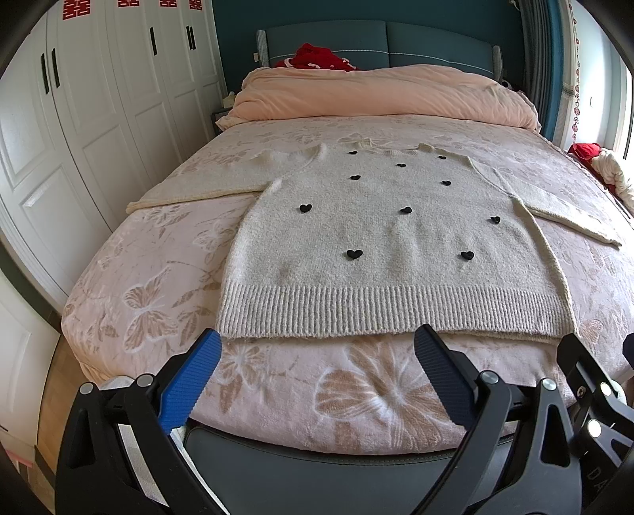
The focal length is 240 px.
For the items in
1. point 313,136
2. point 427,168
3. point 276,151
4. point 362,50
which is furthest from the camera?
point 362,50

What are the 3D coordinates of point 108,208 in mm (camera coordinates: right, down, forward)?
(-978, -232, 825)

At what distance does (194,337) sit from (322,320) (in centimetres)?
14.5

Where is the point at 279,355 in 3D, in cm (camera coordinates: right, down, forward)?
(-3.6, 9.5, 22.3)

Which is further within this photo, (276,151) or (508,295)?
(276,151)

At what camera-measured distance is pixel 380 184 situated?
0.423m

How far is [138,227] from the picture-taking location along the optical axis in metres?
0.415

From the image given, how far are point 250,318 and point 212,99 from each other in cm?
200.0

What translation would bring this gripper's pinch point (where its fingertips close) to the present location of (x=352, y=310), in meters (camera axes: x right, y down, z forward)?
(0.037, 0.018, 0.111)

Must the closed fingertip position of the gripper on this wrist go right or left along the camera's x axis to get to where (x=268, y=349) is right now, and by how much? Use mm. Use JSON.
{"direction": "left", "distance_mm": 47}

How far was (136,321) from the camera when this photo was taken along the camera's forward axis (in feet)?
0.832

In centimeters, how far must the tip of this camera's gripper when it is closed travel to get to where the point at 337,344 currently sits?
11.0

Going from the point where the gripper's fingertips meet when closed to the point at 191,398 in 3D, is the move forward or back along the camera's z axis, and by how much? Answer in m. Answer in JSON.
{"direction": "back", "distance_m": 0.057}

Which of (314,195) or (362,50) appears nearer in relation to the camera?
(314,195)

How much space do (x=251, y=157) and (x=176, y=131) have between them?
1123mm

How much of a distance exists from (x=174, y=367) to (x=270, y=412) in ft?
0.509

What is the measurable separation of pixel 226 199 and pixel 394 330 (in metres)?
0.382

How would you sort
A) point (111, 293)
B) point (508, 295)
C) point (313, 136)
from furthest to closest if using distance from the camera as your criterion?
point (313, 136), point (111, 293), point (508, 295)

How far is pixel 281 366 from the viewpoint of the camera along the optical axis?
21.6 cm

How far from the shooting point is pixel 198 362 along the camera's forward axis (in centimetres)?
8.4

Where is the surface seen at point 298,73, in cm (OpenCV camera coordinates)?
(-8.7, -93.0, 97.3)

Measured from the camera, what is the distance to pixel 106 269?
0.330 meters

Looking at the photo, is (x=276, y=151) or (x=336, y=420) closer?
(x=336, y=420)

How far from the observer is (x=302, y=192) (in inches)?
16.38

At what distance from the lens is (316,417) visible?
0.185 metres

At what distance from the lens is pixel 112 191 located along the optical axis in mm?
830

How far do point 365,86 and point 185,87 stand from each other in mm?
1239
